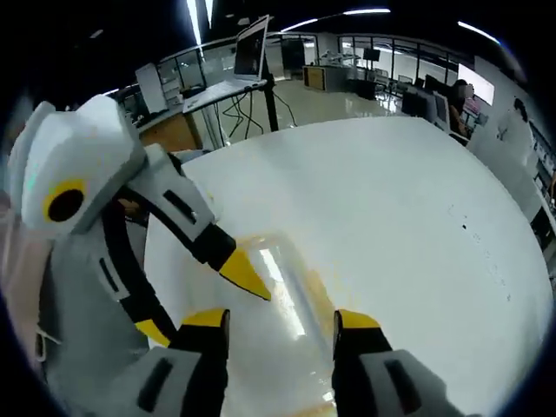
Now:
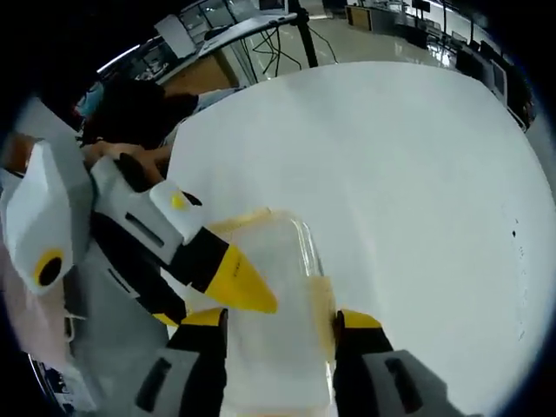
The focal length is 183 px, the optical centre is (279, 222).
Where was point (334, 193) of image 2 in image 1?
[306, 224]
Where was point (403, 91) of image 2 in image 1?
[353, 141]
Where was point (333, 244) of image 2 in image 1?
[312, 262]
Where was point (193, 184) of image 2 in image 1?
hidden
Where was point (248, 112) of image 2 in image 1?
[225, 167]
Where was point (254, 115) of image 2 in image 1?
[231, 169]
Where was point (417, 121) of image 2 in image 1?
[366, 162]
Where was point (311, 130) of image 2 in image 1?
[281, 180]
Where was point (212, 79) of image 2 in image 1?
[182, 139]
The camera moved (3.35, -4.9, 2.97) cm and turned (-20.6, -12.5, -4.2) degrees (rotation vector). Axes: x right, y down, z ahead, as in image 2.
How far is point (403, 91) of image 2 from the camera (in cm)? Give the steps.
Same point in image 1: (353, 141)
Lens distortion: too large to triangulate
Depth ≈ 23.5 cm
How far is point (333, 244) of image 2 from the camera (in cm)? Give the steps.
Same point in image 1: (312, 262)
Lens distortion: small
With the camera's turn undone = (312, 262) rotated by (20.6, 12.5, 4.2) degrees = (354, 200)
Disparity in y = 200 - 244 = -44 px
Pixels from centre = 200 - 222 = -22 px
Depth = (focal length × move down - pixels from centre × move ahead) / disparity = (183 × (-4.9) - (-22) × 2.97) / (-44) = (-896.7 - (-65.34)) / (-44) = -831.36 / (-44) = 18.9 cm
